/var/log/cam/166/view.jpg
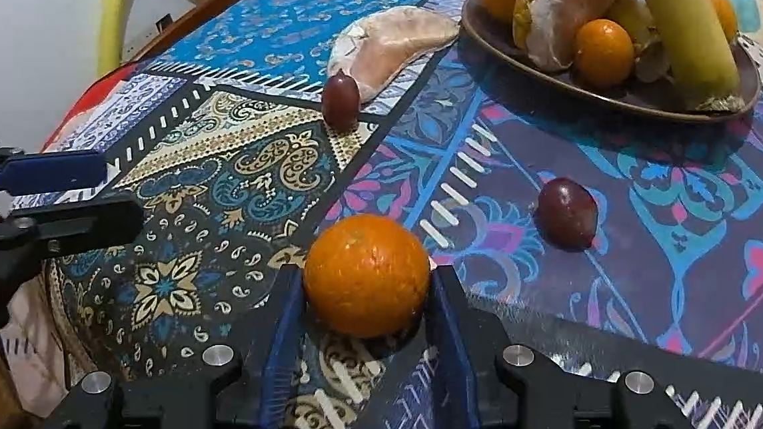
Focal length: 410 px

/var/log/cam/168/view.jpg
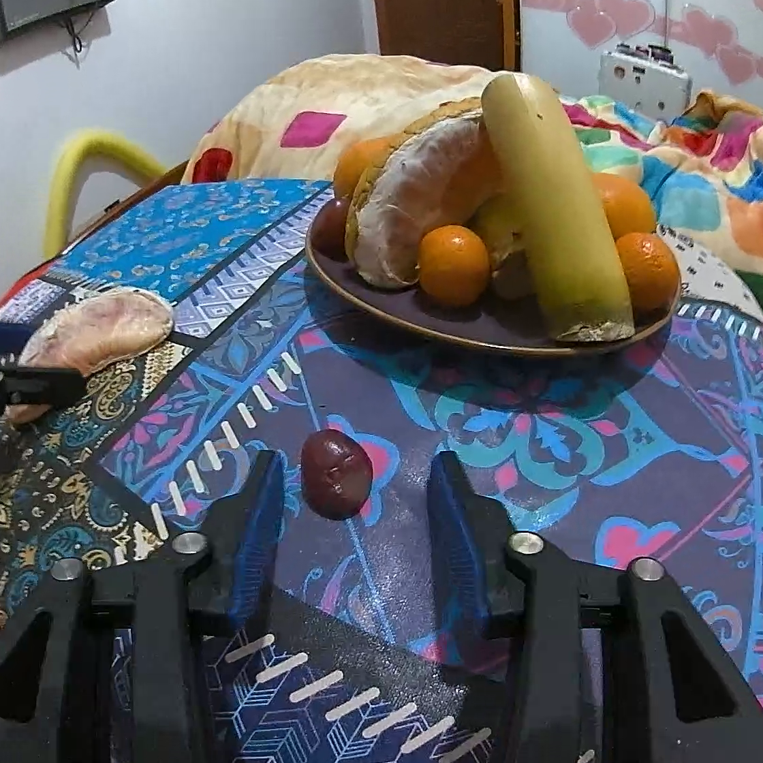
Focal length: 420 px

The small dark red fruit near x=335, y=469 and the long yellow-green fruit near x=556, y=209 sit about 11.3cm from each other.
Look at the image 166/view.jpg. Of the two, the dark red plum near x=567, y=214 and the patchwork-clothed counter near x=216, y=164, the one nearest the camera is the dark red plum.
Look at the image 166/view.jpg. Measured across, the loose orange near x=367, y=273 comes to 3.5cm.
